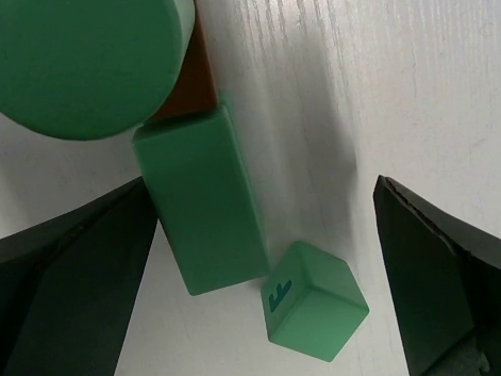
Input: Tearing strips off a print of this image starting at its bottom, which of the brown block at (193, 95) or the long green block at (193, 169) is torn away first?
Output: The long green block.
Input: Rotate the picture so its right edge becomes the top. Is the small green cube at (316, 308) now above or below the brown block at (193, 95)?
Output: Above.
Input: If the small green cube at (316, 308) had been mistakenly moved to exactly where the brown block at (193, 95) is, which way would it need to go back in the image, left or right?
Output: Right.
